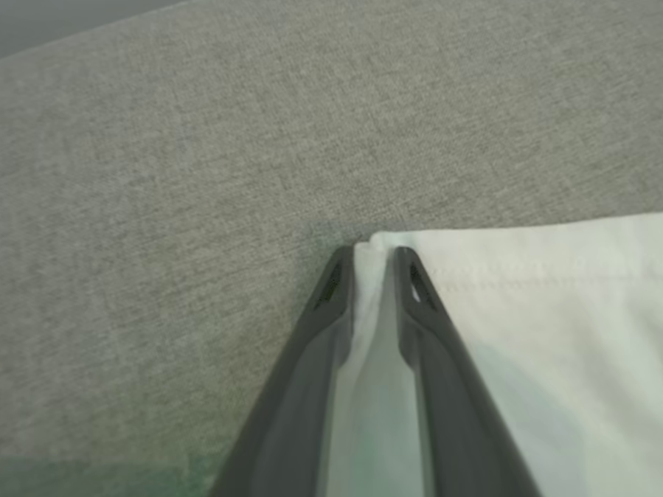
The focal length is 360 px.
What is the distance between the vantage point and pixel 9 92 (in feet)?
0.361

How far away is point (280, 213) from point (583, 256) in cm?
8.6

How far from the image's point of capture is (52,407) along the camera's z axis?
0.089 metres

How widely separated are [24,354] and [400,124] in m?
0.115

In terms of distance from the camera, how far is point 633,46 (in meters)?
0.112

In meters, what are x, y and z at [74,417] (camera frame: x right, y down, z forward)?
(-0.060, 0.040, 0.089)

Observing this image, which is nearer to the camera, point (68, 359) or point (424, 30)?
point (68, 359)

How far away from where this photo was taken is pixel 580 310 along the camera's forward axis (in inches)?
3.61

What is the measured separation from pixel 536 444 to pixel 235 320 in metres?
0.082

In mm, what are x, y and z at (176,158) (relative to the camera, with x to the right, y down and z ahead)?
(-43, -25, 103)

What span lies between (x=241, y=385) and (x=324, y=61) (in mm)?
96

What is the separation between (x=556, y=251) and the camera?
0.096 metres

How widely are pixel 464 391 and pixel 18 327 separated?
105 mm

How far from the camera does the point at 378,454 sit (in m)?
0.086

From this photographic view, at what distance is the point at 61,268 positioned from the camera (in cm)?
9.6

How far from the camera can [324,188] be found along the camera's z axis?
100 millimetres

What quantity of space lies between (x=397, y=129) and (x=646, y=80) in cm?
9.1

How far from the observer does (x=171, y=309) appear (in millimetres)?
94

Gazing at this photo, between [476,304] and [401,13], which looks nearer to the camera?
[476,304]

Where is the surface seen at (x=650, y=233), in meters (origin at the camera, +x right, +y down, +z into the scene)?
(0.095, -0.004, 0.097)
